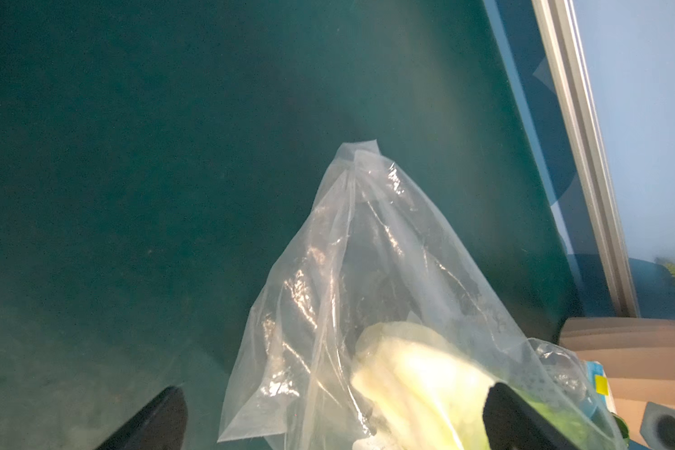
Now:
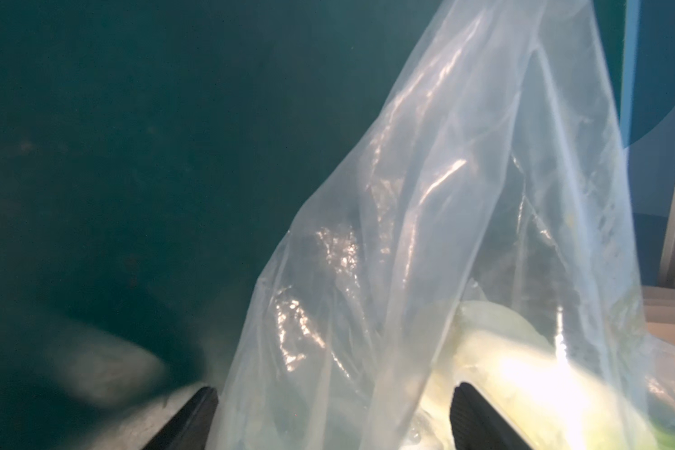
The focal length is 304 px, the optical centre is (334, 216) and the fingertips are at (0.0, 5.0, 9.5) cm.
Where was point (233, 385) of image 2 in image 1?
[237, 373]
